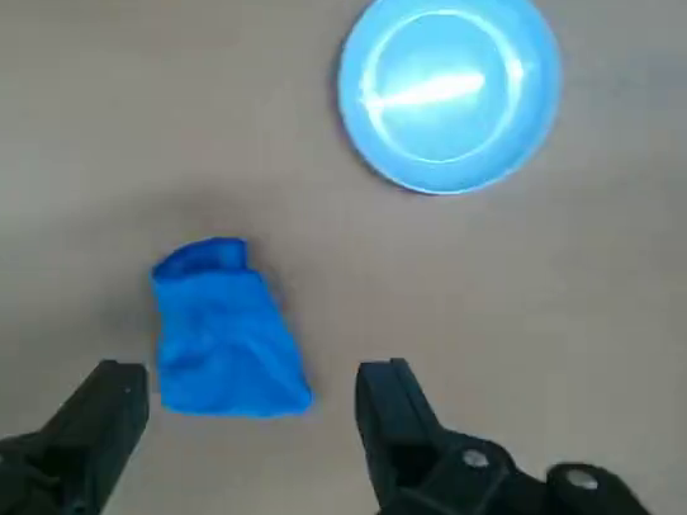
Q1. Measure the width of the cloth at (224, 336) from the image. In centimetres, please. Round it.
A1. Approximately 12 cm

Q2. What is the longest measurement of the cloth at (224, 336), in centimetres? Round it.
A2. Approximately 17 cm

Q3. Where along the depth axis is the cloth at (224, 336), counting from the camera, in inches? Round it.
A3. Approximately 18 in

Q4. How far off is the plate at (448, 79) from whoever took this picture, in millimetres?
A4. Approximately 457 mm

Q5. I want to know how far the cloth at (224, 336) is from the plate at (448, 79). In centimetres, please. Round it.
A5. Approximately 32 cm

